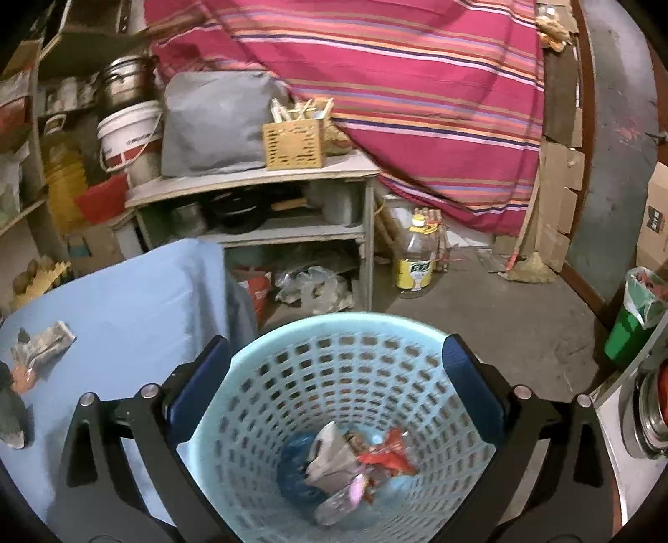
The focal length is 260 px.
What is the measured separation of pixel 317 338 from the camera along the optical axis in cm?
25.9

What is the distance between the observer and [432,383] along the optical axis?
0.24 m

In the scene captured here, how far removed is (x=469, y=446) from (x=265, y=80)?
865 millimetres

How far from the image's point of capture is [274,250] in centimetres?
100.2

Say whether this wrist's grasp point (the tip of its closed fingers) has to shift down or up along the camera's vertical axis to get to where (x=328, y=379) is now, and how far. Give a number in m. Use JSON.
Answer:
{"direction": "down", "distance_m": 0.101}

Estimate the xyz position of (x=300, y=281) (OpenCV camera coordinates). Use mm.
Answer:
(-118, 53, 910)

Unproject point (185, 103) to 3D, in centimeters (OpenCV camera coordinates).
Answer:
(-45.9, -50.5, 58.5)

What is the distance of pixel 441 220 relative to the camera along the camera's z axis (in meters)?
1.20

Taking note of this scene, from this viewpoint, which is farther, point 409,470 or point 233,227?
point 233,227

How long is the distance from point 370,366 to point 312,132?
0.56 meters

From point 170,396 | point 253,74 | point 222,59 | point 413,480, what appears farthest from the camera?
point 222,59

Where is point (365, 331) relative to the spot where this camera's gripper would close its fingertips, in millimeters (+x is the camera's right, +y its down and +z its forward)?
(32, 32, 133)

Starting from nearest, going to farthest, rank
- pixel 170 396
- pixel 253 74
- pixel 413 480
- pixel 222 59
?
1. pixel 170 396
2. pixel 413 480
3. pixel 253 74
4. pixel 222 59

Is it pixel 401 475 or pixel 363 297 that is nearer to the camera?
pixel 401 475

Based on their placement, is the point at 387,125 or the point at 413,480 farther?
the point at 387,125

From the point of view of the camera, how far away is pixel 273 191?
0.83 meters

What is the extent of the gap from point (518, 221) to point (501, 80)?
2.523ft

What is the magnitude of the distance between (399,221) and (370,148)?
0.37 m

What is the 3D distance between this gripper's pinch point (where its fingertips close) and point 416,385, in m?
0.19

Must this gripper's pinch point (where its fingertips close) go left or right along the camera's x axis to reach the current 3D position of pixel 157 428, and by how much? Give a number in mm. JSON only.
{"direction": "left", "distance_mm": 47}

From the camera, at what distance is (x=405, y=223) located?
3.811ft

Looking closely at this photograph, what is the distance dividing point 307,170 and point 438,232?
0.64 m

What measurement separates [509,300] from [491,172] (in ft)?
1.99

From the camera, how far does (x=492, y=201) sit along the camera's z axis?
108.3cm

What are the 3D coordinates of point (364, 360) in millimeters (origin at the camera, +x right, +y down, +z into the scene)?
(35, 108, 281)

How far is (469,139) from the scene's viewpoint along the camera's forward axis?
908 millimetres

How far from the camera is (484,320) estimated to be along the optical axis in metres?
0.92
